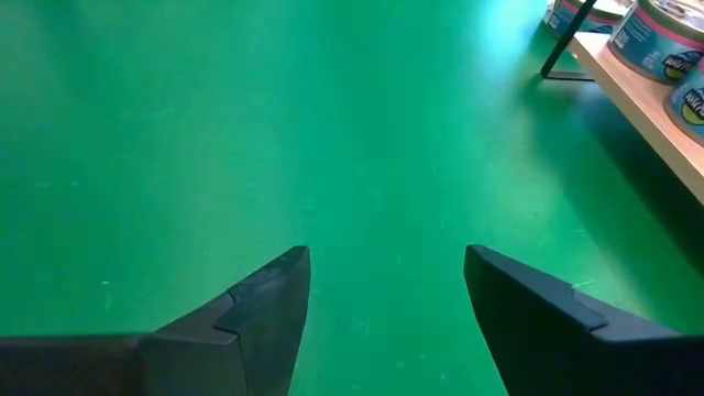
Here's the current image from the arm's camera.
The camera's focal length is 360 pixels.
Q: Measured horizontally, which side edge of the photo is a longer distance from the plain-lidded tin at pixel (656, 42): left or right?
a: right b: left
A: b: left
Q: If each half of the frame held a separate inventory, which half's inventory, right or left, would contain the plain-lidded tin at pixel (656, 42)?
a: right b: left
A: a: right
